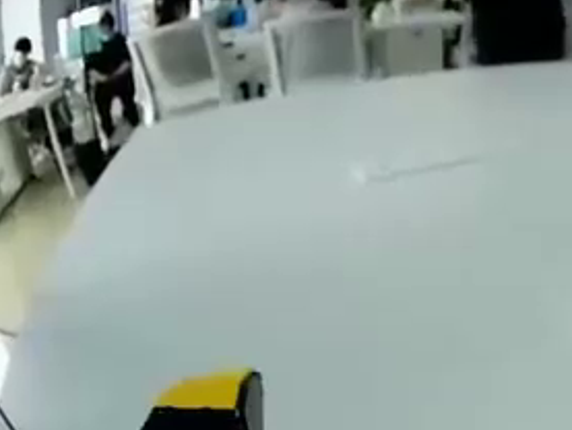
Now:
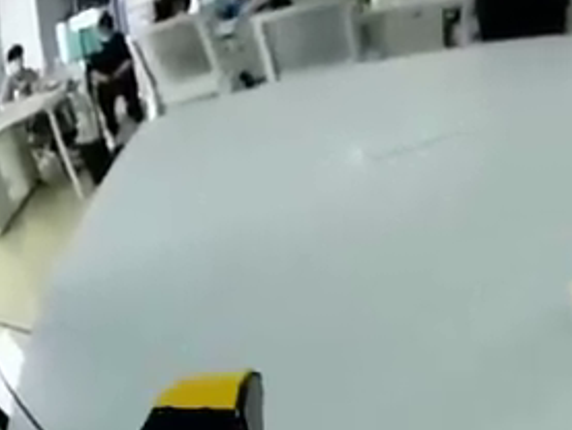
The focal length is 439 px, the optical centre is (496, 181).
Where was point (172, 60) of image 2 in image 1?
[172, 65]
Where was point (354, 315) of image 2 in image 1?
[357, 342]
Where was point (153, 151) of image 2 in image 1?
[150, 157]
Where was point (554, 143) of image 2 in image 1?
[558, 173]
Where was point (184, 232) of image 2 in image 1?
[181, 245]
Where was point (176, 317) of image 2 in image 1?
[171, 334]
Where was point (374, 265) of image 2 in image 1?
[378, 292]
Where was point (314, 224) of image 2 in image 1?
[316, 245]
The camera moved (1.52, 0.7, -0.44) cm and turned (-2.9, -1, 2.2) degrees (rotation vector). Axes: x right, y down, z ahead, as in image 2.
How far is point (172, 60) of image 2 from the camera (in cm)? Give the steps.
In image 1: (172, 65)
Lens distortion: too large to triangulate
Depth ≈ 155.1 cm
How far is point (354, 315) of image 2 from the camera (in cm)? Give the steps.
In image 1: (357, 342)
Lens distortion: too large to triangulate
Depth ≈ 31.8 cm
